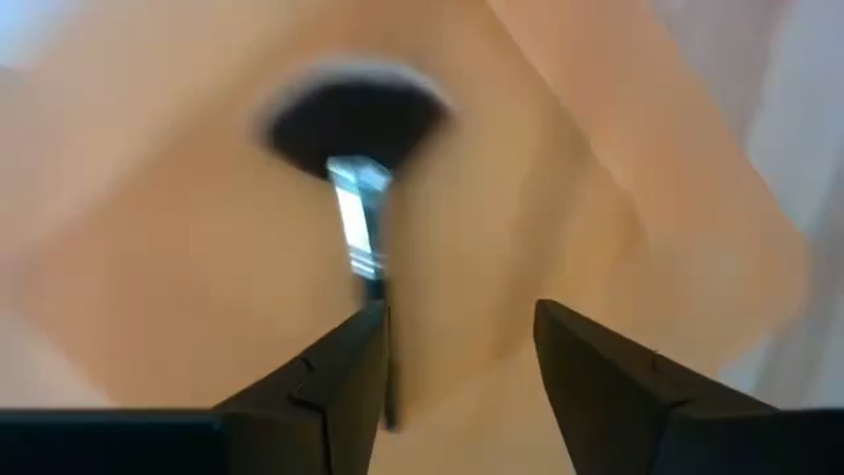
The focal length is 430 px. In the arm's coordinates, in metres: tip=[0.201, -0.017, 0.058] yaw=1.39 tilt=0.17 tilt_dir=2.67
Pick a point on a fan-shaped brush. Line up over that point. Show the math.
Fan-shaped brush: pixel (352, 126)
Going straight down, the gripper lands at: (441, 254)
Error right in the image ≈ -0.035 m
Error up in the image ≈ 0.054 m
Image right, in the arm's axes = (cos(yaw), sin(yaw)) = (cos(1.39), sin(1.39)) = (0.180, 0.984)
Image up, in the arm's axes = (-sin(yaw), cos(yaw)) = (-0.984, 0.180)
Move = error right * image right + error up * image up = -0.035 * (0.180, 0.984) + 0.054 * (-0.984, 0.180) = (-0.059, -0.025) m
New position = tip + move = (0.201, -0.017) + (-0.059, -0.025) = (0.142, -0.042) m
Distance to move = sqrt((-0.059)^2 + (-0.025)^2) = 0.064 m
Lined up before moving (within 0.02 m)? 0.064 >= 0.02, so no
